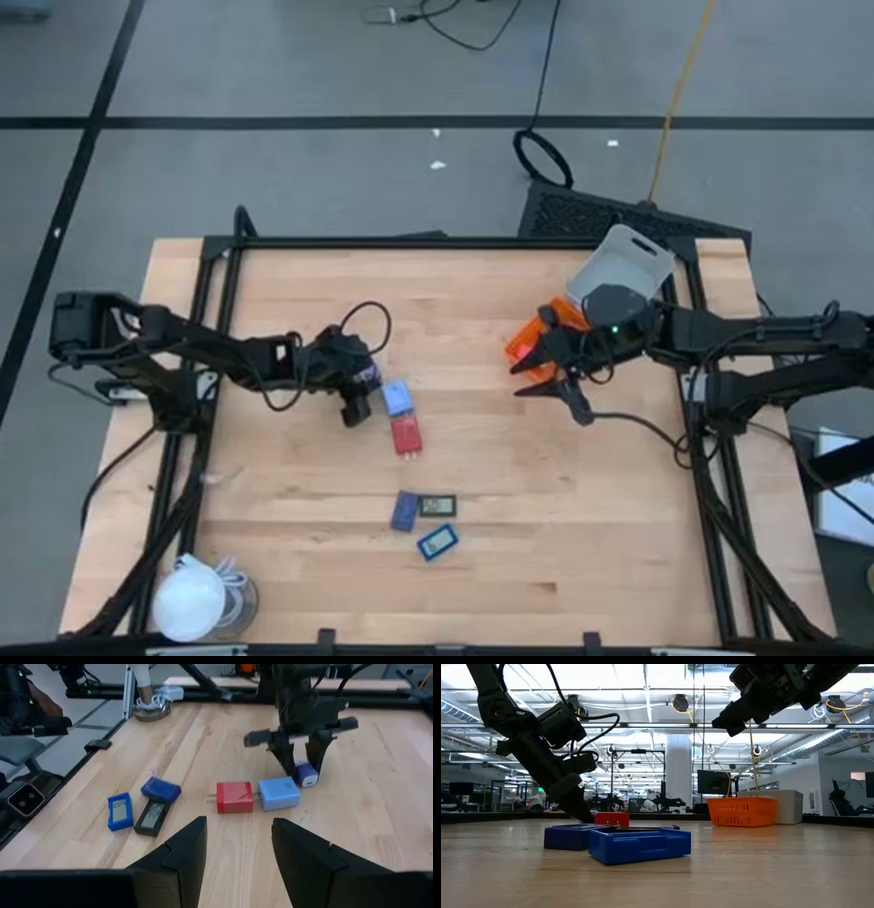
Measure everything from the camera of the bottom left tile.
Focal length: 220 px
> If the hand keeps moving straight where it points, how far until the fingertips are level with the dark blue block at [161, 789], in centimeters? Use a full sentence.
The dark blue block at [161, 789] lies ahead of the gripper tips, along the gripper axis, by 24.8 centimeters.
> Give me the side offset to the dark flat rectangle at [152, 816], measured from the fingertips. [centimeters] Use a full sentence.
Measured left/right from the fingertips, the dark flat rectangle at [152, 816] sits 11.1 centimeters to the left.
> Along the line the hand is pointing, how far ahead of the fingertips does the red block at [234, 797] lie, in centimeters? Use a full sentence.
Moving straight along its axis, the tool tip reaches the level of the red block at [234, 797] after 21.1 centimeters.
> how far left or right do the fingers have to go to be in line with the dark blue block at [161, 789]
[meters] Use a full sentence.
The side offset from the fingertips to the dark blue block at [161, 789] works out to 0.107 meters to the left.
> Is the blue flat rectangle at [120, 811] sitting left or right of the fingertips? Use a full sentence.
For alignment with the blue flat rectangle at [120, 811], the direction of travel is left.
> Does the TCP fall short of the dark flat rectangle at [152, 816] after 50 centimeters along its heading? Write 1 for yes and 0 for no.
0
